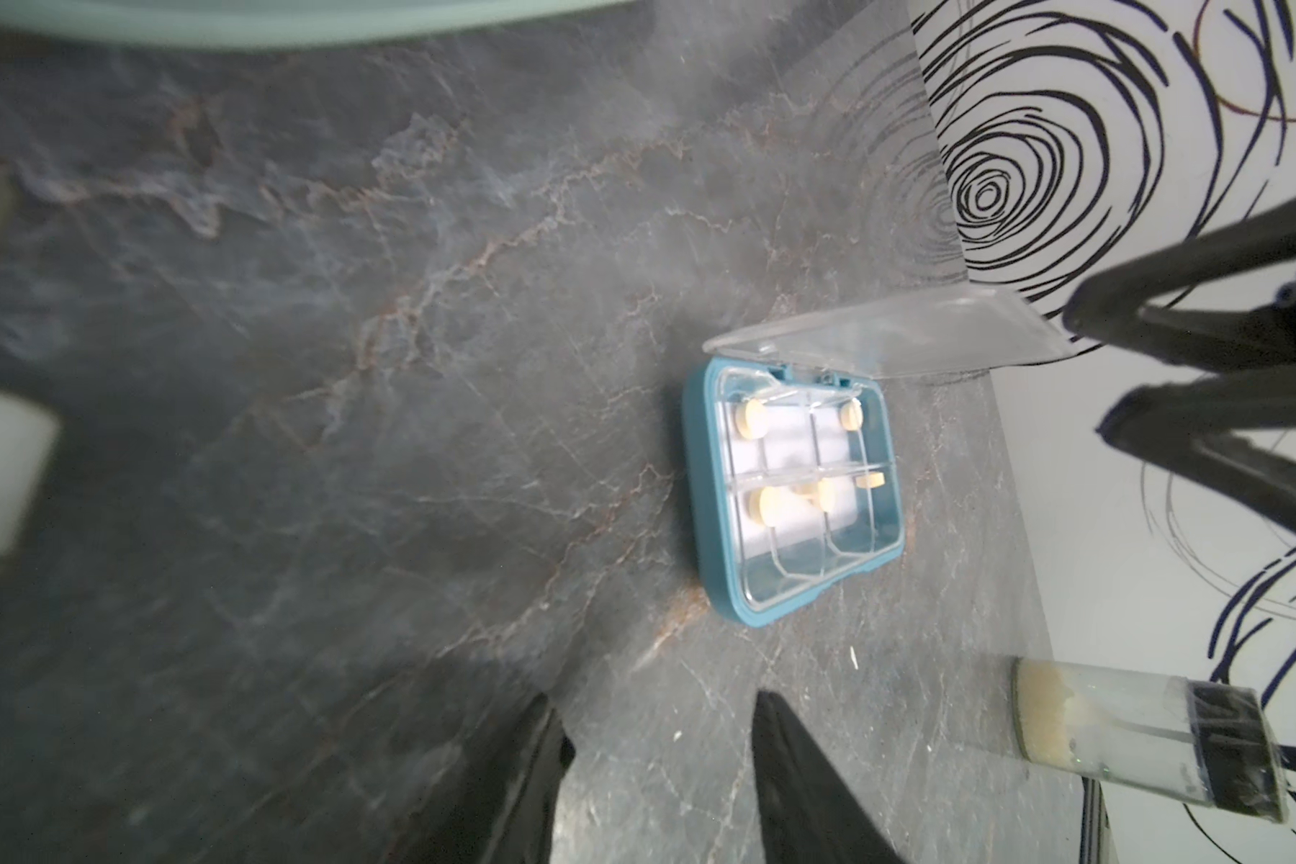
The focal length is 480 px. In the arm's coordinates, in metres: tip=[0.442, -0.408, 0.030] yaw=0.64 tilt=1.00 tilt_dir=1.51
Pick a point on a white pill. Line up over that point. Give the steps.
White pill: pixel (753, 418)
Where the gripper would land: (603, 693)
Gap right in the image: about 0.047 m
Gap up in the image: about 0.065 m
Image right, in the arm's axes = (cos(yaw), sin(yaw)) = (cos(0.64), sin(0.64)) = (0.802, 0.597)
Image up, in the arm's axes = (-sin(yaw), cos(yaw)) = (-0.597, 0.802)
Move = gap right * image right + gap up * image up = 0.047 * (0.802, 0.597) + 0.065 * (-0.597, 0.802) = (-0.001, 0.080) m
New position = tip + move = (0.442, -0.408) + (-0.001, 0.080) = (0.441, -0.328) m
Length of the move = sqrt((-0.001)^2 + 0.080^2) = 0.080 m
Already lined up (within 0.02 m)? 0.080 >= 0.02, so no
